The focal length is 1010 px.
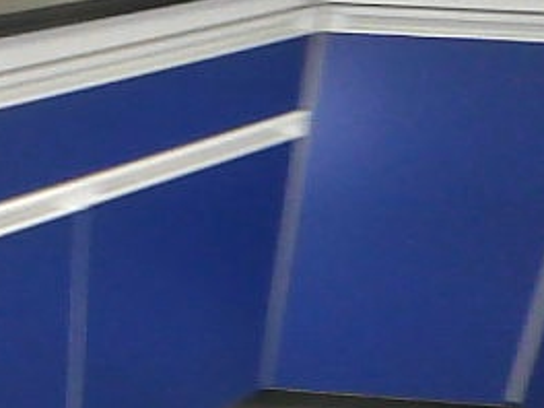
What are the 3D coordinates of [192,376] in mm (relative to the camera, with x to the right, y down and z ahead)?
(-112, 245, 1442)

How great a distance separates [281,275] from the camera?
153.6 centimetres

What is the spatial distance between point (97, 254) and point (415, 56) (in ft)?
1.66

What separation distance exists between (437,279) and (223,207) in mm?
378

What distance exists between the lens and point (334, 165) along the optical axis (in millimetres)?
1465

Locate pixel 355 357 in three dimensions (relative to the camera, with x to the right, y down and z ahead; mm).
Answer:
(127, 239, 1613)

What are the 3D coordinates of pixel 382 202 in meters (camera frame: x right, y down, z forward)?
(0.152, 0.000, 1.495)

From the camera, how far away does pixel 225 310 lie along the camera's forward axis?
1.45 m

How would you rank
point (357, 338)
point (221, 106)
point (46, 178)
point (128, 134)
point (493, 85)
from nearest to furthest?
point (46, 178)
point (128, 134)
point (221, 106)
point (493, 85)
point (357, 338)

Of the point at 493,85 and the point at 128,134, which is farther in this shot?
the point at 493,85

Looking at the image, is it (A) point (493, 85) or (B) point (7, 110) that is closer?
(B) point (7, 110)

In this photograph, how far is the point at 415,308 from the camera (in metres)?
1.58

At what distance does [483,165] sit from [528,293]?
0.738ft

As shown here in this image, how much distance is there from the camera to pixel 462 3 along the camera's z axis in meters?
1.37

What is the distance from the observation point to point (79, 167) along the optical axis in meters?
1.12

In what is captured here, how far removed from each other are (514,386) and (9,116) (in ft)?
3.19

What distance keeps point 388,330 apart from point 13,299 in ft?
2.23

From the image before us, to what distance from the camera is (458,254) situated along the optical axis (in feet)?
5.05

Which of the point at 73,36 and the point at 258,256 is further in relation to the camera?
the point at 258,256

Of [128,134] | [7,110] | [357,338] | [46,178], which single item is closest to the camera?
[7,110]

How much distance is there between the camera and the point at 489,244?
153.4 centimetres

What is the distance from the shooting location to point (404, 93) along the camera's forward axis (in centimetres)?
142.4

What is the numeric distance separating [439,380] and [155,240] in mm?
595
